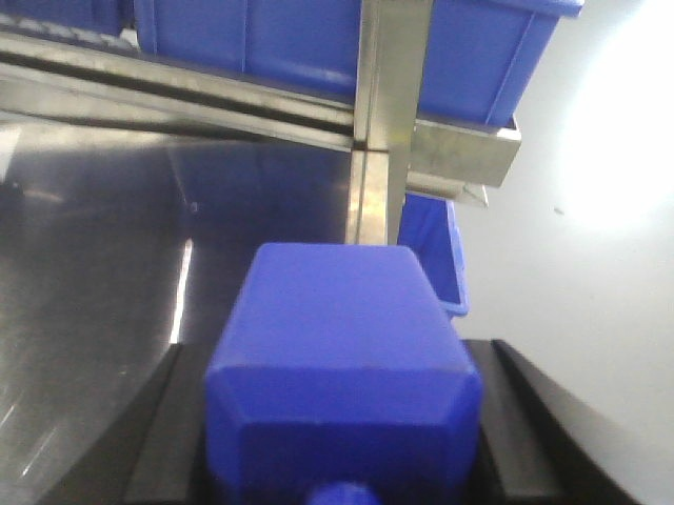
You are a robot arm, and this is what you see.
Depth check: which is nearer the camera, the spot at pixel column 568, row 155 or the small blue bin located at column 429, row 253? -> the small blue bin located at column 429, row 253
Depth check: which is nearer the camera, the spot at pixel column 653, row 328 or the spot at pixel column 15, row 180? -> the spot at pixel column 15, row 180
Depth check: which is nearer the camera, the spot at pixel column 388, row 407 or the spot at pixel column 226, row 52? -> the spot at pixel column 388, row 407
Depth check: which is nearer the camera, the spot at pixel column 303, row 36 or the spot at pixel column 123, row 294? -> the spot at pixel column 123, row 294
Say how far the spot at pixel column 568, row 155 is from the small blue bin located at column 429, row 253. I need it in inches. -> 48.6 inches
